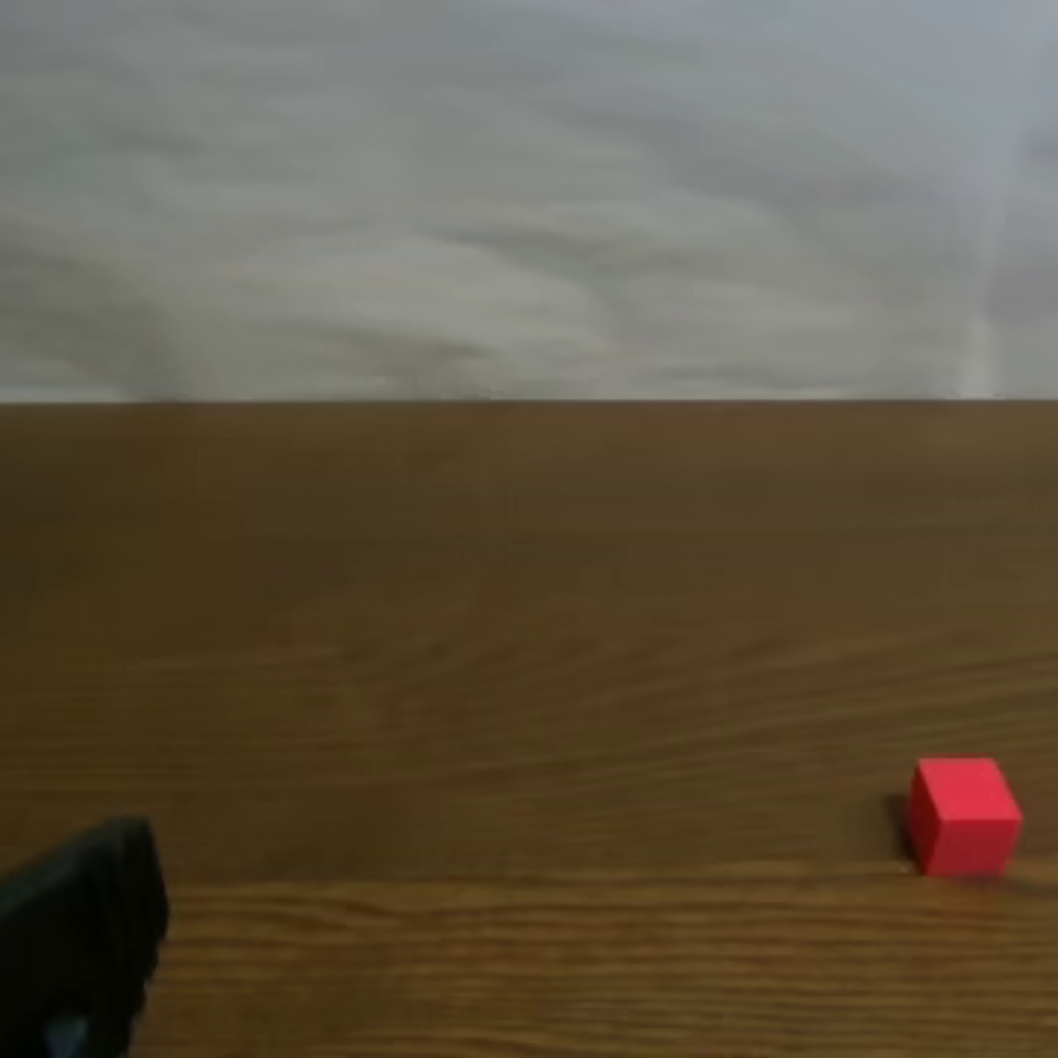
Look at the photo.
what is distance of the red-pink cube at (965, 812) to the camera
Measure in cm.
It's about 30 centimeters away.
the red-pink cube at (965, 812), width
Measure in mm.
Roughly 34 millimeters.
